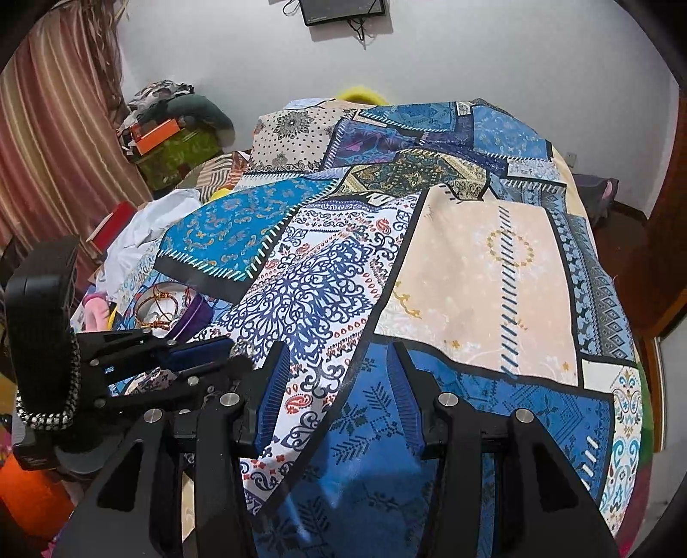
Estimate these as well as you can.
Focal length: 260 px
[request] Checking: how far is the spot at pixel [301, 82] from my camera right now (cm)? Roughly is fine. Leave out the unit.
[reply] 117
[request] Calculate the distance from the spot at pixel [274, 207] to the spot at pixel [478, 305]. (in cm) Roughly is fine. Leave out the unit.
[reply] 30
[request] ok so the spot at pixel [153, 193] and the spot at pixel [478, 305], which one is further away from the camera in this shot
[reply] spot at pixel [153, 193]
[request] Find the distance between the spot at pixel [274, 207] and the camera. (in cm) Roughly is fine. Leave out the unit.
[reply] 37
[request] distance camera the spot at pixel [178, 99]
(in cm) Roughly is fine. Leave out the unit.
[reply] 110
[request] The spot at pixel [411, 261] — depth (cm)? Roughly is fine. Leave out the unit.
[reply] 22
